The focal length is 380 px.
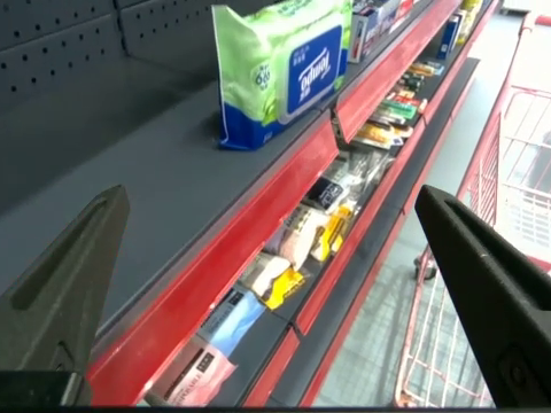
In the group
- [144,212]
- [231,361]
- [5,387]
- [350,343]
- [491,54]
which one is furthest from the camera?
[491,54]

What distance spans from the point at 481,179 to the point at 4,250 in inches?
31.42

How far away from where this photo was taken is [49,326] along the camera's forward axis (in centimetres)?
7.2

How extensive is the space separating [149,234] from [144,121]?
0.531 feet

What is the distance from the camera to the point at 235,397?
1.911ft

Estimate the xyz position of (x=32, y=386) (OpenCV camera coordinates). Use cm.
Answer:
(-4.0, 3.0, 5.9)

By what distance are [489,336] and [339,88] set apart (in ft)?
1.219

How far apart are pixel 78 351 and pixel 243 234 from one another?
201mm

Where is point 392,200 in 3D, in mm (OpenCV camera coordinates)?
(430, -22, 1440)

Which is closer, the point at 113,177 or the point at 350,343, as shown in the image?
the point at 113,177

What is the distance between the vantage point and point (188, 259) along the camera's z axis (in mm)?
243

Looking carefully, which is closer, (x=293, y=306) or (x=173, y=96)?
(x=173, y=96)

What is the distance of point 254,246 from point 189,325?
3.17 inches

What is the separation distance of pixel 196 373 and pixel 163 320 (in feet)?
1.306

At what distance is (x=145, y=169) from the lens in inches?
12.26

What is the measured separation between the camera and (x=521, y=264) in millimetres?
94

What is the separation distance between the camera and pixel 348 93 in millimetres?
417

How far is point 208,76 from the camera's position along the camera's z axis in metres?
0.452

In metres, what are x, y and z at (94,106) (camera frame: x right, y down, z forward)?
(-0.198, -0.110, 0.399)

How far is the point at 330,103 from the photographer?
1.318ft

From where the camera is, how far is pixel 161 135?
349mm

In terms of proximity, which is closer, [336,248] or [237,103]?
[237,103]

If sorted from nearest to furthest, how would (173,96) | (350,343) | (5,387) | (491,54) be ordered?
(5,387) → (173,96) → (350,343) → (491,54)
